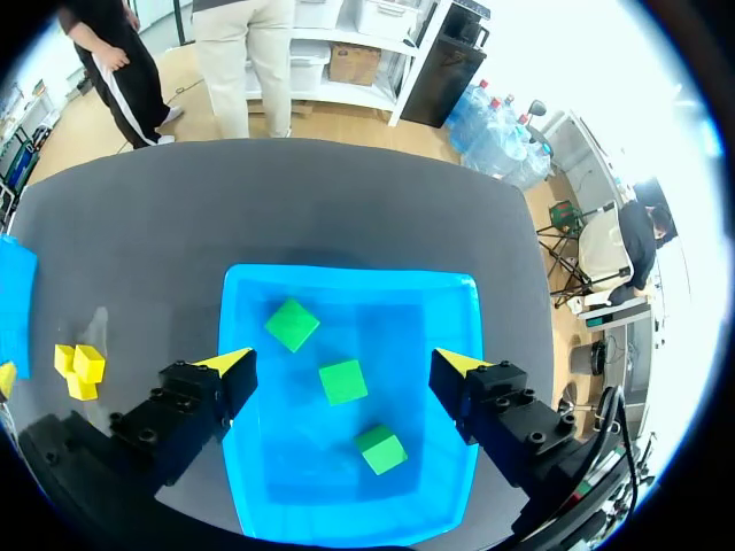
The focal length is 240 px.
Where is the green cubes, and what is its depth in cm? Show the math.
Location: (292, 324)
Edges: (277, 310), (307, 339)
Apparent size = sqrt((307 - 277)^2 + (339 - 310)^2) = 42 px
Actual size: about 3.0 cm
Distance from the camera = focal length * actual size / apparent size = 240 * 3.0 / 42 = 17.1 cm
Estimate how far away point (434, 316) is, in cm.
19.8
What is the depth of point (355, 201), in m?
0.242
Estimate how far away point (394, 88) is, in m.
1.186
